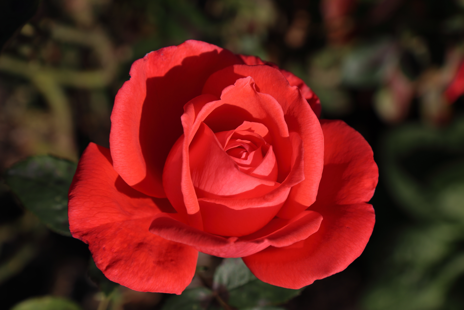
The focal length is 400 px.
How long do you think the rose petal at 234,243 is? (in centimeters) Round it.
5cm.
How far back from the lens is the rose petal at 234,243? (in centimeters) Round it.
11cm.
